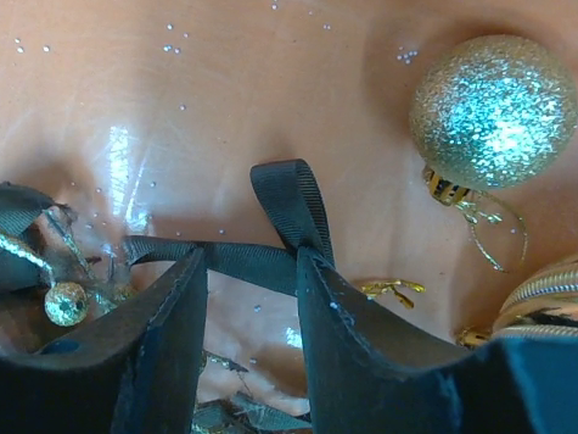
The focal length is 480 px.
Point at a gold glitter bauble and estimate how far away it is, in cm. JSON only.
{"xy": [494, 110], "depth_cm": 10.7}
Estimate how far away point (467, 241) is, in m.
0.15
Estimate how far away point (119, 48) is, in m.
0.14
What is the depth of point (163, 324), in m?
0.09
